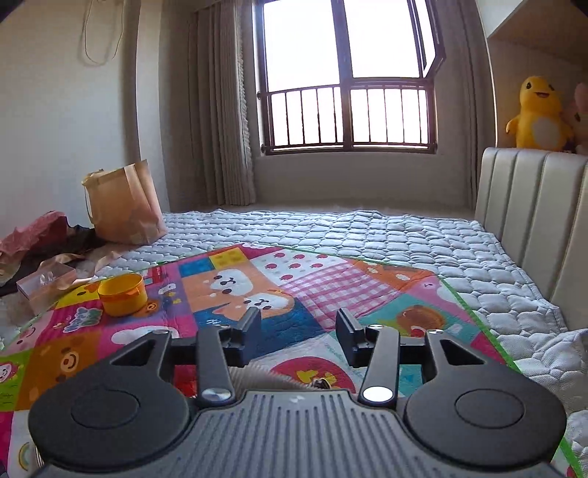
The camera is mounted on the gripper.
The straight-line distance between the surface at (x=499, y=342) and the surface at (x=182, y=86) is 99.5 inches.
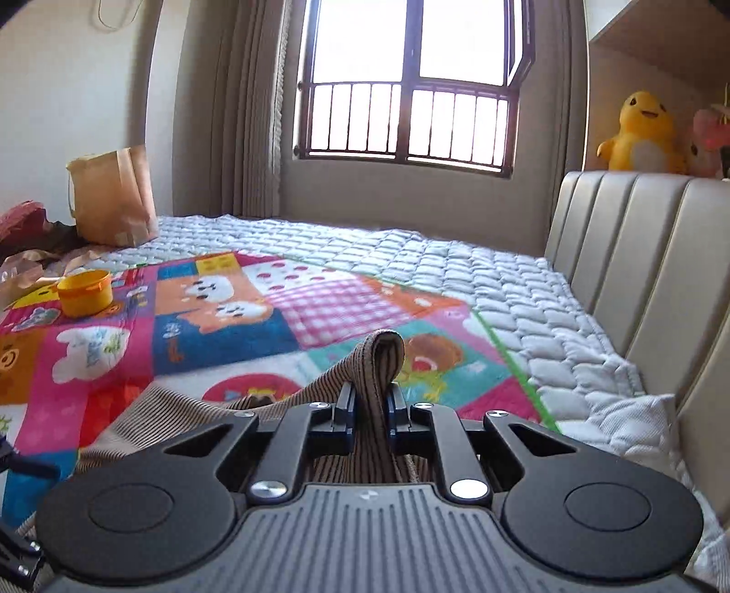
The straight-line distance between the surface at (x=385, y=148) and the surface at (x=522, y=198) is 34.4 inches.
